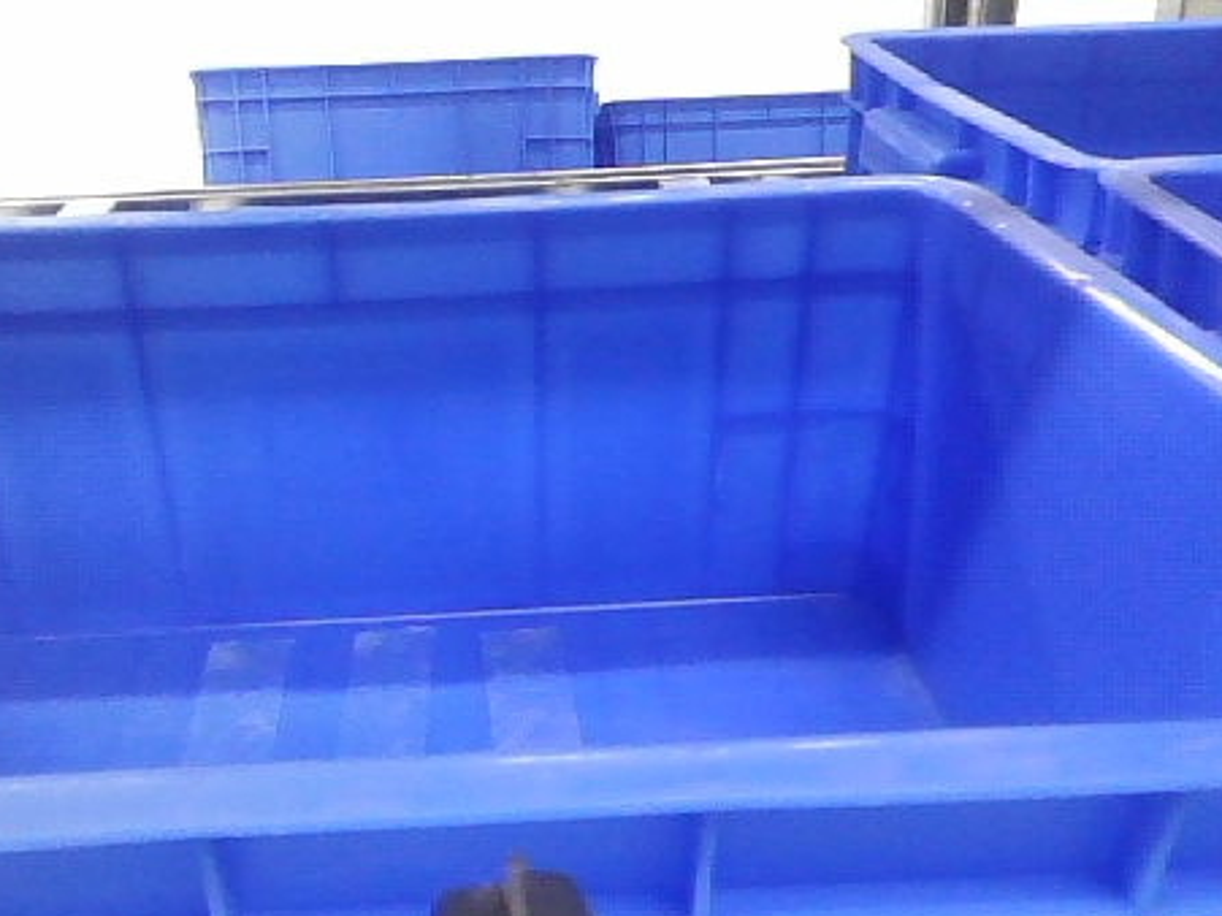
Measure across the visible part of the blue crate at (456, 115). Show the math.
True size ~ 40.7 cm
Edges: (201, 128), (591, 112)
Size in the image = sqrt((591 - 201)**2 + (128 - 112)**2) = 390 px
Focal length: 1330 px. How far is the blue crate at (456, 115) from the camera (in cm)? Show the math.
Depth = focal length * true size / size in the image = 1330 * 40.7 / 390 = 138.8 cm
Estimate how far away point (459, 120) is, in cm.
139.2
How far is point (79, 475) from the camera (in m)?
0.482
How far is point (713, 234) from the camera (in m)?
0.445
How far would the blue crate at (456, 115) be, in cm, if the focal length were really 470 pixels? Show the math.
Depth = focal length * true size / size in the image = 470 * 40.7 / 390 = 49.0 cm
